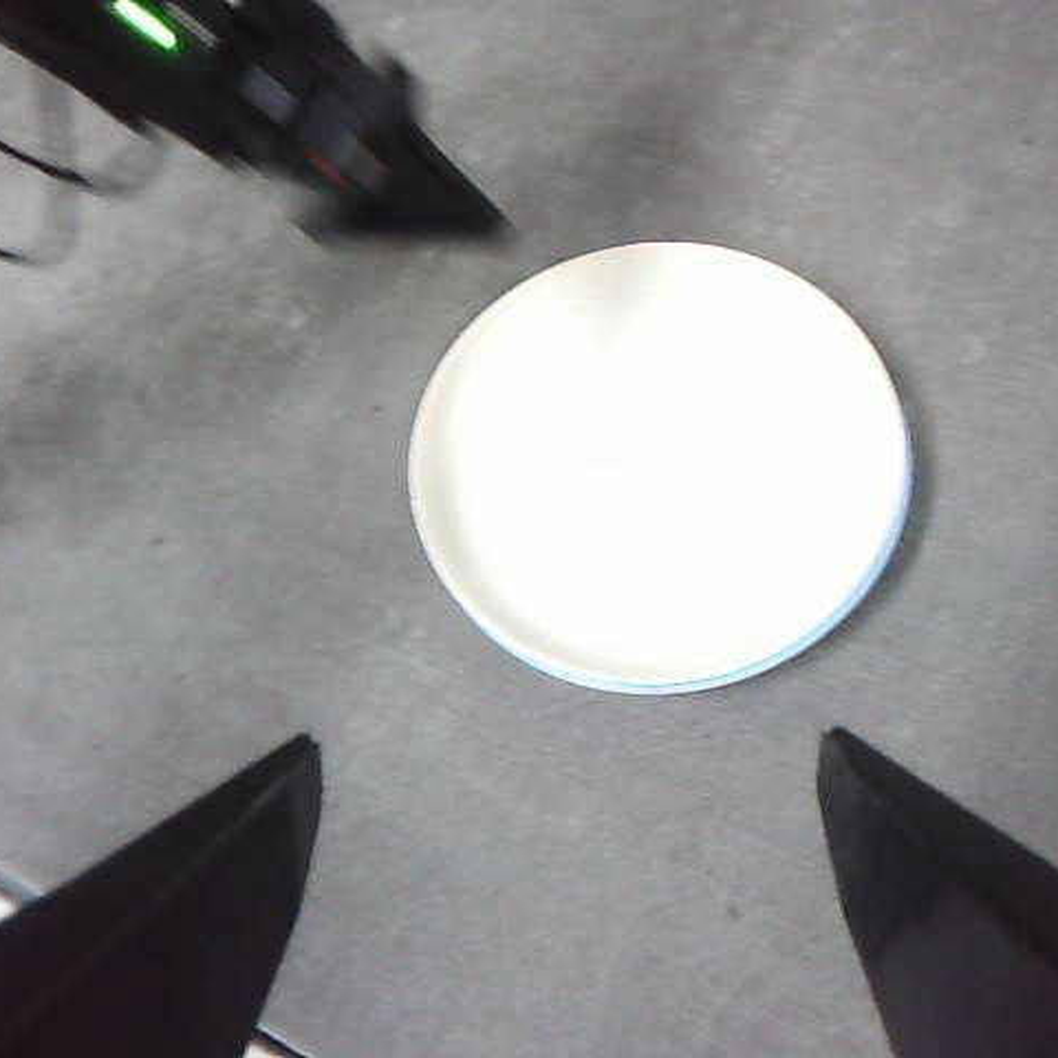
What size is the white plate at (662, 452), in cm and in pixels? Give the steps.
True size ~ 20.6 cm
Edge pixels: (424, 547), (895, 390)
Size in the image = sqrt((895 - 424)**2 + (547 - 390)**2) = 496 px
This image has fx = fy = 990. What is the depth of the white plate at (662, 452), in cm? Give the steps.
Distance = focal length * true size / size in the image = 990 * 20.6 / 496 = 41.1 cm
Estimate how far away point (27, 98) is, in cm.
66.3
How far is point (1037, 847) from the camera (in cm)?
34.3
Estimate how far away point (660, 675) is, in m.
0.383
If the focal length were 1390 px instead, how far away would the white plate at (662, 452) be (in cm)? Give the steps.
Distance = focal length * true size / size in the image = 1390 * 20.6 / 496 = 57.7 cm
